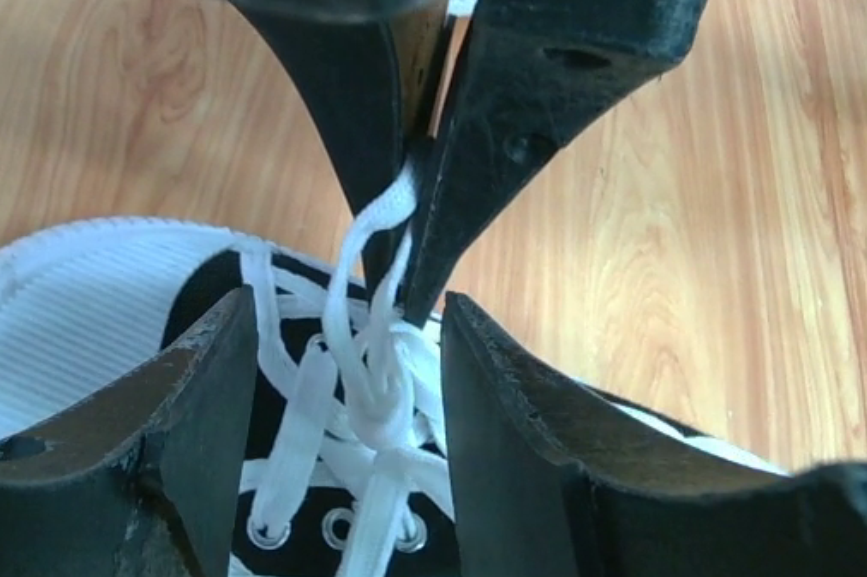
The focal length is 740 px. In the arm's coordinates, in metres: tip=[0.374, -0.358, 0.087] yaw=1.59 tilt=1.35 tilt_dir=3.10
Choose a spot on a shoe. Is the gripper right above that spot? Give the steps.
Shoe: pixel (98, 288)
Where the gripper would land: (348, 306)
Gap right in the picture ≈ -0.049 m
Gap up in the picture ≈ 0.009 m
Picture right, in the arm's axes = (cos(yaw), sin(yaw)) = (cos(1.59), sin(1.59)) = (-0.019, 1.000)
Picture up, in the arm's axes = (-sin(yaw), cos(yaw)) = (-1.000, -0.019)
Move = gap right * picture right + gap up * picture up = -0.049 * (-0.019, 1.000) + 0.009 * (-1.000, -0.019) = (-0.008, -0.049) m
Target = tip + move = (0.374, -0.358) + (-0.008, -0.049) = (0.366, -0.407) m
Length of the move = sqrt((-0.008)^2 + (-0.049)^2) = 0.050 m
Lined up (within 0.02 m)? 0.050 >= 0.02, so no
